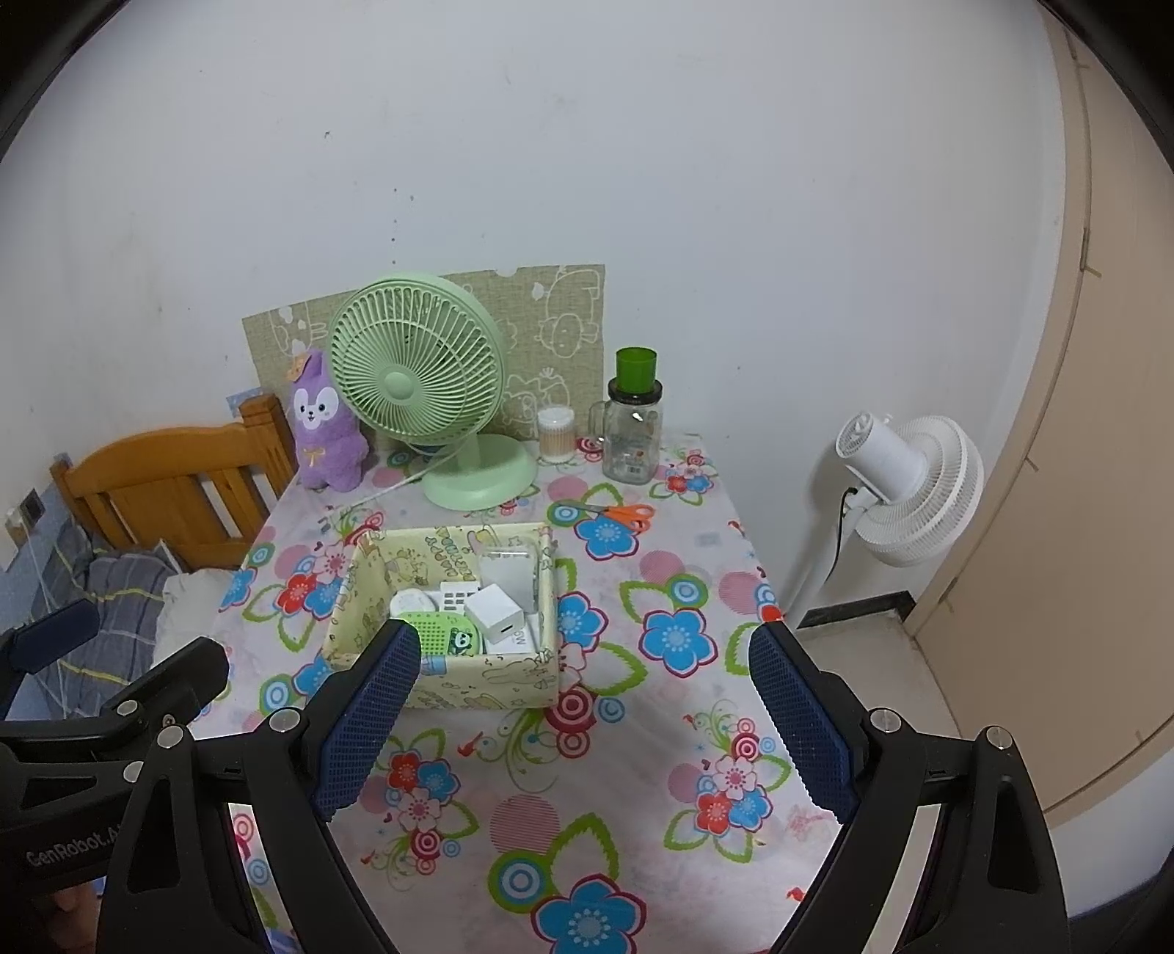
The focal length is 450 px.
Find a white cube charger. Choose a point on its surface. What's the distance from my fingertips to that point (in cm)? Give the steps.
Where the fingertips would meet: pixel (587, 626), depth ~ 12.9 cm
White cube charger: pixel (499, 617), depth ~ 39.7 cm
Ahead = object depth - fingertip depth = 39.7 - 12.9 = 26.8 cm
Right of the fingertips ~ -7.8 cm
Down from the fingertips ~ 6.8 cm
Total distance = sqrt(ahead**2 + right**2 + down**2) = sqrt(26.8**2 + (-7.8)**2 + 6.8**2) = 28.7 cm
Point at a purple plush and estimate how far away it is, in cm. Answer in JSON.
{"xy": [332, 448], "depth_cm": 60.9}
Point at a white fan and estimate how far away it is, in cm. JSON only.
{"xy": [919, 472], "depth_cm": 61.2}
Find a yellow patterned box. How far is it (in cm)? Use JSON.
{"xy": [389, 561], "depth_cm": 45.2}
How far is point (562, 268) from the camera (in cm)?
58.3
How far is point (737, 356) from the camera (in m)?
0.687
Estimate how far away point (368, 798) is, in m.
0.306
